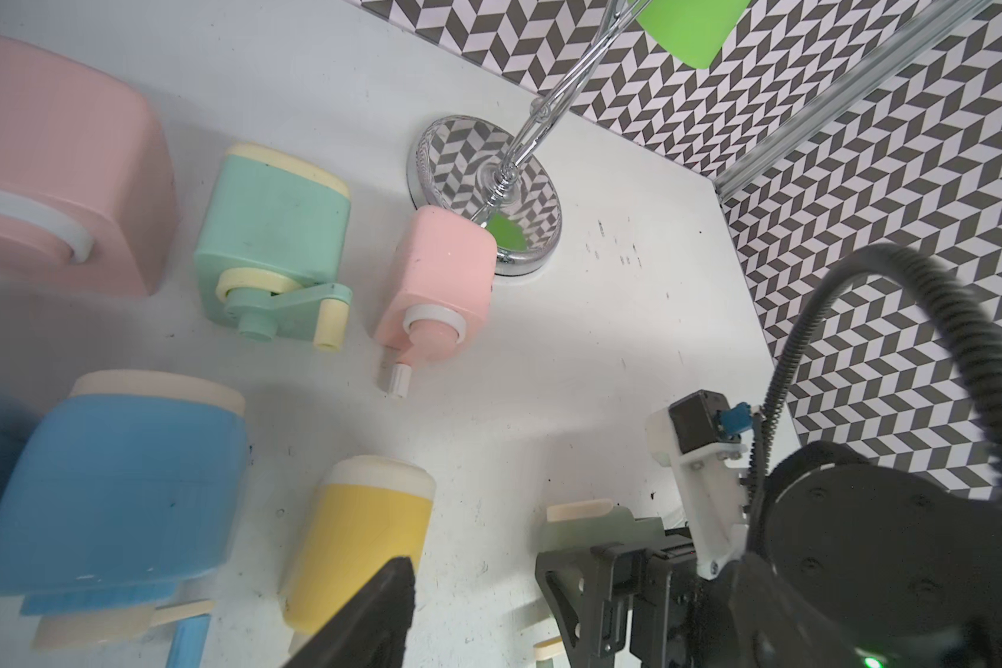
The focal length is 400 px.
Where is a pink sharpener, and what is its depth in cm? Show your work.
Location: (434, 315)
Edges: (392, 295), (486, 319)
Size in pixels = sqrt((486 - 392)^2 + (319 - 295)^2) = 97 px
Physical size: about 5.8 cm
Depth = focal length * physical size / size in pixels = 400 * 5.8 / 97 = 23.9 cm
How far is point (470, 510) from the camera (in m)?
0.282
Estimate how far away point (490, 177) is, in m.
0.384
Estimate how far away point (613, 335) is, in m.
0.443
